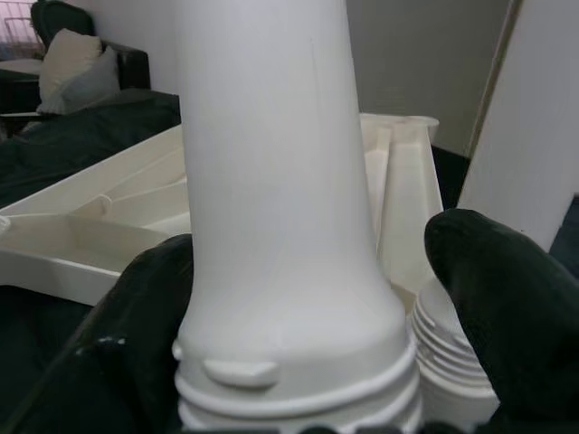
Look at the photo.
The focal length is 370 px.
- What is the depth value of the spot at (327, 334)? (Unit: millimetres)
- 62 mm from the camera.
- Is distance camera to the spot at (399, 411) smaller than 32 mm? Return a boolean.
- false
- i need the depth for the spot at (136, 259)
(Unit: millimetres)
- I'd say 76 mm.
